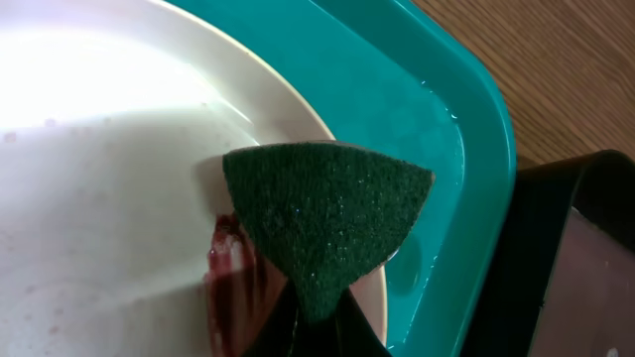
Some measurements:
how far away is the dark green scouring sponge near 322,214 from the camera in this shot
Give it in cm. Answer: around 7.8 cm
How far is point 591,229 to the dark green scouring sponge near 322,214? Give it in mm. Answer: around 190 mm
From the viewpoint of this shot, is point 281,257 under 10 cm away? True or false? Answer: true
